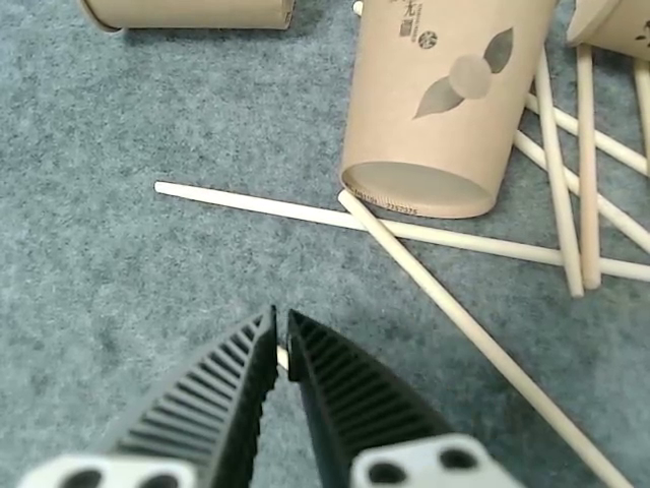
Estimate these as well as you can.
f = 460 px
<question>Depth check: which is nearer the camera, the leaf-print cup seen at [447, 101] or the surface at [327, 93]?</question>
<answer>The leaf-print cup seen at [447, 101] is nearer.</answer>
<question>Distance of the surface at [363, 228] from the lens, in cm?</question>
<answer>Its depth is about 17.0 cm.</answer>
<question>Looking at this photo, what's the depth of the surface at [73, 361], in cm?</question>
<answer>It's about 16.2 cm away.</answer>
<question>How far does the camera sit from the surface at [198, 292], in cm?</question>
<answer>Somewhere near 16.8 cm.</answer>
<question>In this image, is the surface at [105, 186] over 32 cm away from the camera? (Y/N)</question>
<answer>N.</answer>
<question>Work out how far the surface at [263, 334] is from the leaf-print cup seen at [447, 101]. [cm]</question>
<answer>My estimate is 8.0 cm.</answer>
